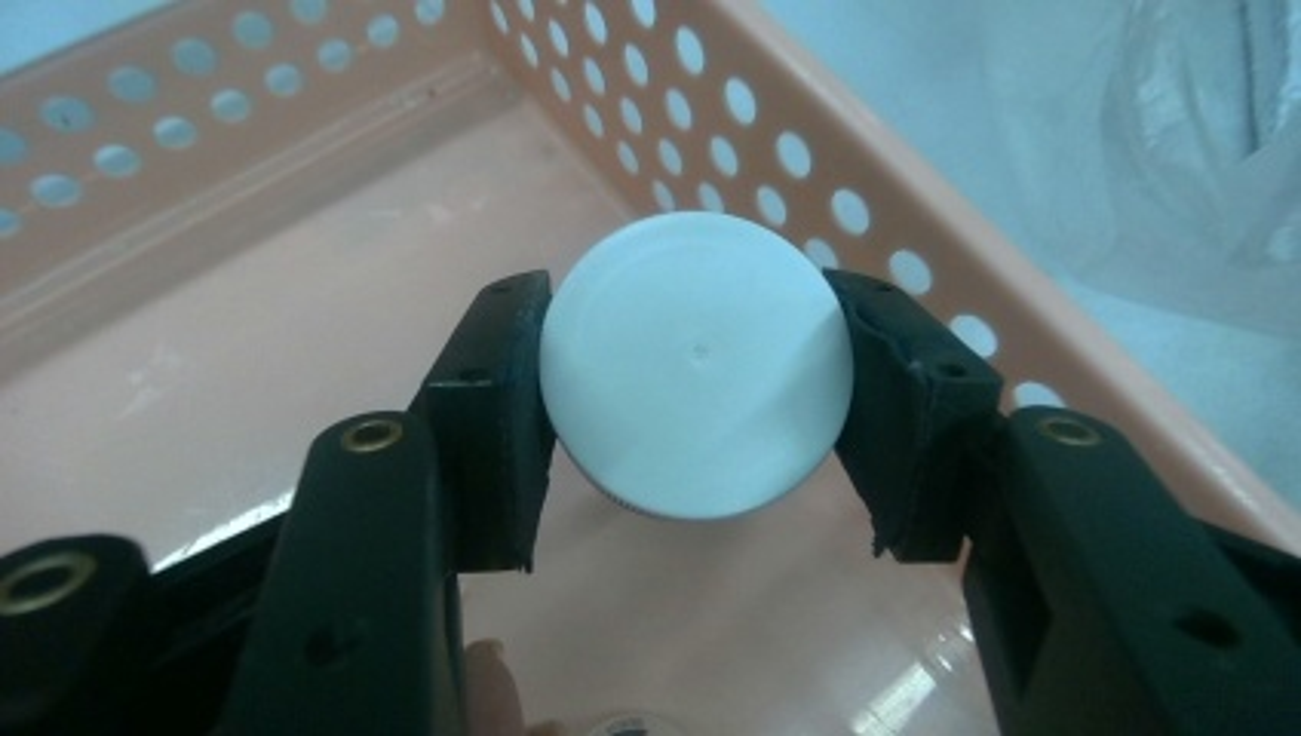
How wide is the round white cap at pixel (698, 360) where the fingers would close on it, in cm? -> 3.8 cm
